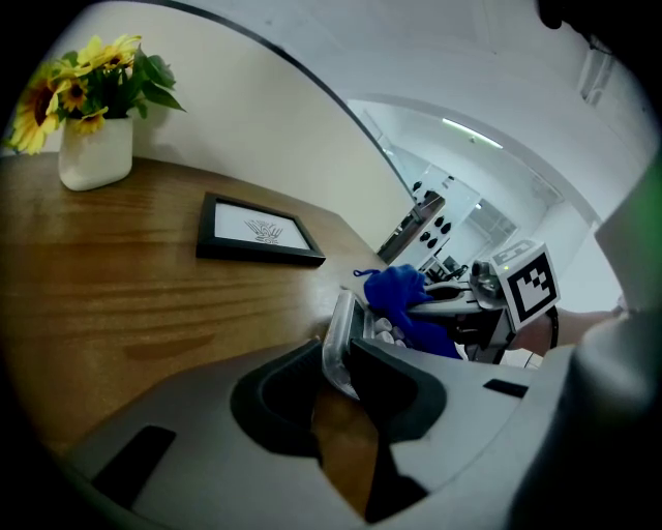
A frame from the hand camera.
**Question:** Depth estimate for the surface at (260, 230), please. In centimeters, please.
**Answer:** I'd estimate 18.6 centimeters.

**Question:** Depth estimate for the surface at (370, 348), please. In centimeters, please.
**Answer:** I'd estimate 8.2 centimeters.

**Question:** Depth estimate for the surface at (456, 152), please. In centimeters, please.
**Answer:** I'd estimate 215.6 centimeters.

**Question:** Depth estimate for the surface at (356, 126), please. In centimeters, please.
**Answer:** I'd estimate 33.2 centimeters.

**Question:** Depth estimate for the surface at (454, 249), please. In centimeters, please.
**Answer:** I'd estimate 299.5 centimeters.

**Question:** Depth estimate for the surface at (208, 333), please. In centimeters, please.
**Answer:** I'd estimate 8.3 centimeters.

